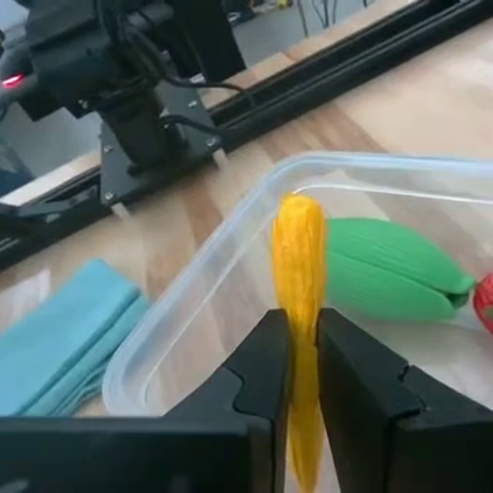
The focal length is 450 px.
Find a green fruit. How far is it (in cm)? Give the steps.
Location: (396, 280)
Opposite edges: (400, 225), (400, 319)
Size in pixels = 319 - 225 = 94 px
Actual size ≈ 4.7 cm
Depth = focal length * actual size / size in pixels = 450 * 4.7 / 94 = 22.5 cm
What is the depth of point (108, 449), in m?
0.035
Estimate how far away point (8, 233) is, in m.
0.419
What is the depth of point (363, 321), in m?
0.242
